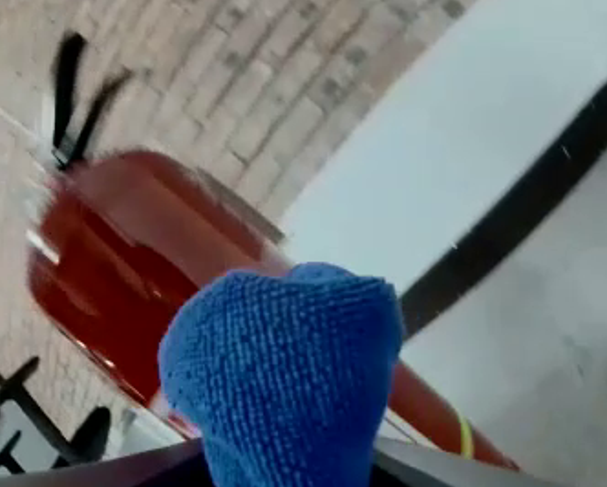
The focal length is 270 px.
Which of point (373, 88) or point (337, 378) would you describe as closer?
point (337, 378)

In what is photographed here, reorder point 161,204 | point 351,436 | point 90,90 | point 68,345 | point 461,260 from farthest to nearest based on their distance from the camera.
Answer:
point 68,345 → point 90,90 → point 461,260 → point 161,204 → point 351,436

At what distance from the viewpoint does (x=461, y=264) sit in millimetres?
437

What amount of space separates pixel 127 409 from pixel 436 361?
1019mm

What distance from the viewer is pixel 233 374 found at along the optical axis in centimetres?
5.7

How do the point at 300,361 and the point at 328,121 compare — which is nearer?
the point at 300,361

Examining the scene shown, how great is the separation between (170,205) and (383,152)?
1.270ft

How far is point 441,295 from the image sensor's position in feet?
1.494

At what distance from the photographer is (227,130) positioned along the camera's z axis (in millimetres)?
504

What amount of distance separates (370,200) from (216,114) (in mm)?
324

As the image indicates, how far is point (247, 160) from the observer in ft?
1.682

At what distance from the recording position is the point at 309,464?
51 millimetres

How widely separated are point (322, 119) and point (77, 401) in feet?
4.447

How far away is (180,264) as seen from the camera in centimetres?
11.6

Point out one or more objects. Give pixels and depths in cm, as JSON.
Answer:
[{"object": "cloth", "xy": [282, 389], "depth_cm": 5.6}]

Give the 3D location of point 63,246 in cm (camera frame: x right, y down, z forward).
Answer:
(-11.5, -0.3, 10.8)

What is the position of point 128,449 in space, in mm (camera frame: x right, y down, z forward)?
(-710, 797, 789)

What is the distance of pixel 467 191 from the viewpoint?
1.359ft
